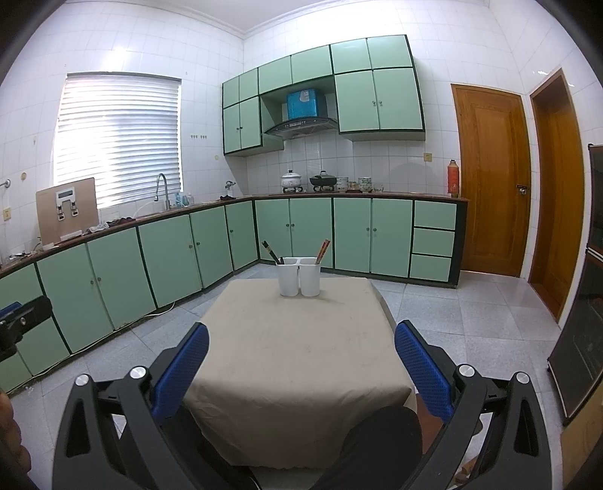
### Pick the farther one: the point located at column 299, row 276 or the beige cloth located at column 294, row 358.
The point located at column 299, row 276

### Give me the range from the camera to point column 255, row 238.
2.65 metres

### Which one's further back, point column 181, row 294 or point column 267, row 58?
Point column 267, row 58

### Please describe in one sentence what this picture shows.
The picture shows a tiled kitchen with green cabinets, wooden doors and a window with blinds, with a cloth-covered table in the foreground and black robotic grippers at the lower edges.

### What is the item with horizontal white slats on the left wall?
It is a window blind.

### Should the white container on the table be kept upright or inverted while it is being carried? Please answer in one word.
Upright

